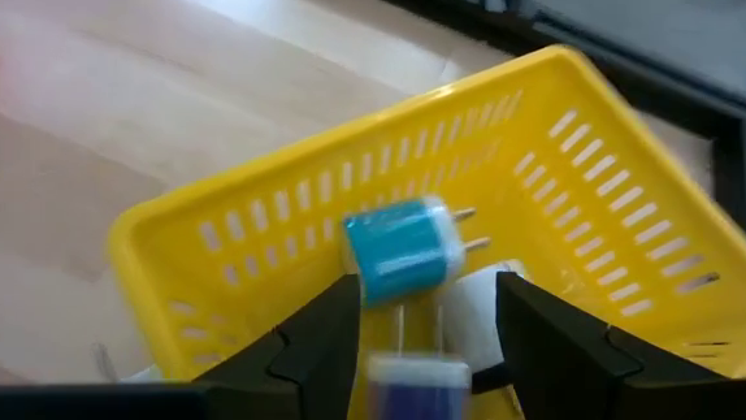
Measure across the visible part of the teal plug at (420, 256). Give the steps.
Actual span ≈ 2.9 cm
Edge pixels: (404, 202), (430, 288)
Span in the image = √((430 - 404)² + (288 - 202)²) = 90 px
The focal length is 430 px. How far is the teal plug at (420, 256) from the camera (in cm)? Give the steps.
Depth = focal length × actual span / span in the image = 430 × 2.9 / 90 = 13.9 cm
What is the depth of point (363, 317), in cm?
15.3
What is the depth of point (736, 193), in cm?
20.1
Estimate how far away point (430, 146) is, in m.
0.141
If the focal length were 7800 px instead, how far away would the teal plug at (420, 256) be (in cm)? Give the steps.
Depth = focal length × actual span / span in the image = 7800 × 2.9 / 90 = 251.3 cm
